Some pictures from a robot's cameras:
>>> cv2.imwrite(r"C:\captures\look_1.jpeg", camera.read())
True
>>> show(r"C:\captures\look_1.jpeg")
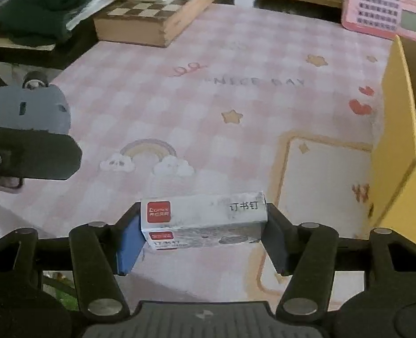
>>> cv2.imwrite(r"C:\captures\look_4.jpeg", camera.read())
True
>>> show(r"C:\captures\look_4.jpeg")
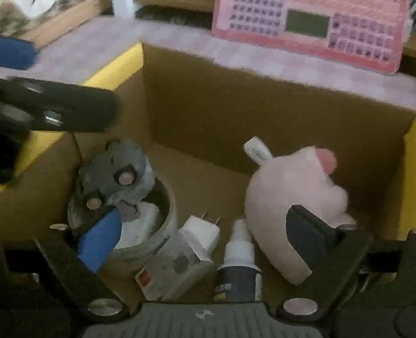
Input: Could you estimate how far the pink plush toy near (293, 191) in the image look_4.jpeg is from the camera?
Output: 21.6 cm
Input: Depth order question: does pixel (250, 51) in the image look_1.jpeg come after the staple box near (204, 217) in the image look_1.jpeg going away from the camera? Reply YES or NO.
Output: YES
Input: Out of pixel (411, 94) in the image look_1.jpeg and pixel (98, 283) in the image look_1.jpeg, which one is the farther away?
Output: pixel (411, 94) in the image look_1.jpeg
